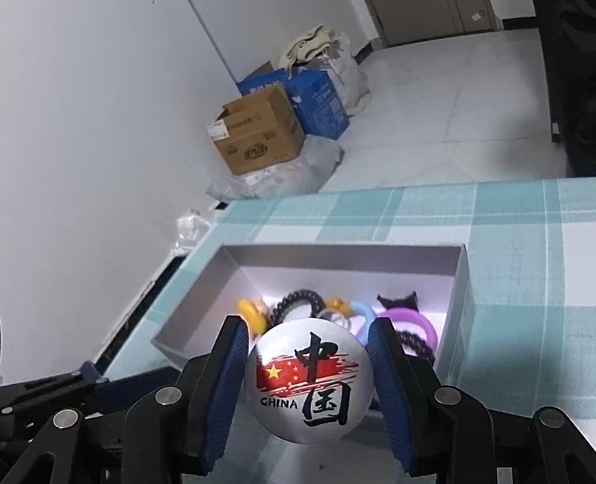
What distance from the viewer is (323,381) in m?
0.10

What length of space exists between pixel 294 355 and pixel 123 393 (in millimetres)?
123

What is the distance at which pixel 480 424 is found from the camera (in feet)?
0.21

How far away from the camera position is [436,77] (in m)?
1.52

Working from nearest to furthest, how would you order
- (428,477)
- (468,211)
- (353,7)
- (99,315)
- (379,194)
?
(428,477) → (468,211) → (379,194) → (99,315) → (353,7)

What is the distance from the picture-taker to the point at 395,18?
80.62 inches

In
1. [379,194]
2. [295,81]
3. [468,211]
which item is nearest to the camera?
[468,211]

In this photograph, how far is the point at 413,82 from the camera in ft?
5.20

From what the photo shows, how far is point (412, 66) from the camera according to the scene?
1.77 m

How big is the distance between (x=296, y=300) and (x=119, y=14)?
1.15 meters

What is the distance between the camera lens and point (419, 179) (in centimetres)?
102.1

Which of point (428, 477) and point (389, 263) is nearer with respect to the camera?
point (428, 477)

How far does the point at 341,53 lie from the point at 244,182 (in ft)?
2.46

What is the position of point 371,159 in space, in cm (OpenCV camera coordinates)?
(25.8, -28.9, 121.5)

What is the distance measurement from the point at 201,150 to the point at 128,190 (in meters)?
0.32

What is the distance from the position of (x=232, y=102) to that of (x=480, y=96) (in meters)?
0.98

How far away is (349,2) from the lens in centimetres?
202.4

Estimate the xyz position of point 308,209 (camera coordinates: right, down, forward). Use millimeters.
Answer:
(11, -34, 374)

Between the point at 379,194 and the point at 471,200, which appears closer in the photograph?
the point at 471,200

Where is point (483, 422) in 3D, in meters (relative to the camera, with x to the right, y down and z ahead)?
(0.040, 0.040, 0.063)

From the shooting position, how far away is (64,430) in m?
0.06

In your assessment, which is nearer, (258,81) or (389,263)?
(389,263)

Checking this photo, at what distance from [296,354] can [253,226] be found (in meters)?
0.30
